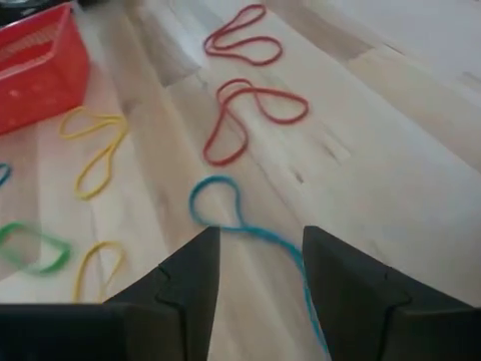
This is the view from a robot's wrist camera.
<question>Is the red basket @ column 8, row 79 higher or lower than the gripper's aim point in the wrist camera, and by what distance in cm? Count up as positive.</question>
<answer>+4.1</answer>
<question>State the lateral offset of the red basket with respect to the gripper tips. Answer in cm. Positive means right.</question>
<answer>-20.7</answer>
<question>Give the along-axis distance from the fingertip plane to the red basket. Answer in cm.</question>
<answer>19.9</answer>
